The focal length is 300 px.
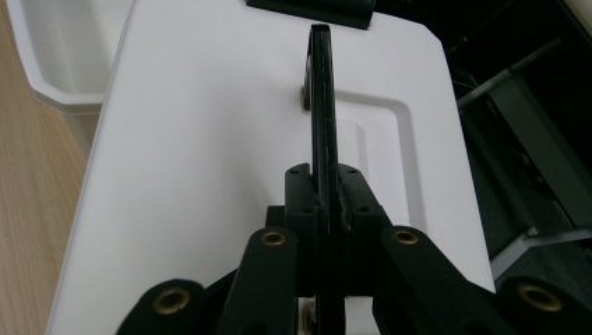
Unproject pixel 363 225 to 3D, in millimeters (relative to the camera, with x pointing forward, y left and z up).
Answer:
(77, -17, -14)

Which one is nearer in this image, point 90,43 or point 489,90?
point 90,43

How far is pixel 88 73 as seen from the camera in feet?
1.012

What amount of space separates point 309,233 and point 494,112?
201.5 cm

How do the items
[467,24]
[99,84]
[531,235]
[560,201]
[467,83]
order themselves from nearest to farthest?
1. [99,84]
2. [560,201]
3. [531,235]
4. [467,24]
5. [467,83]

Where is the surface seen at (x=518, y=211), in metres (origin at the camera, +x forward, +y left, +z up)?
(1.539, -1.147, -0.221)

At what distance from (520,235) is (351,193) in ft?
5.845

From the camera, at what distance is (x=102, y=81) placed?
31.3 cm

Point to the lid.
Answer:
(231, 152)

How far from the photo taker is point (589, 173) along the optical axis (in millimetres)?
1231

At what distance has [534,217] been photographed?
61.10 inches

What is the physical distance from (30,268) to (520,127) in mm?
1657

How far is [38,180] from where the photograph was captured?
26.2cm

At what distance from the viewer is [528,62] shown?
118.8 cm

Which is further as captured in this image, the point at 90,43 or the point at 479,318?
the point at 90,43

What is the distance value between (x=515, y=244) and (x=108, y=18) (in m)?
1.706

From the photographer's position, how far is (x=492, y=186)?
5.006 ft

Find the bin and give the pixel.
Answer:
(63, 56)

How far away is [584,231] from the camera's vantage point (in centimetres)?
119.1
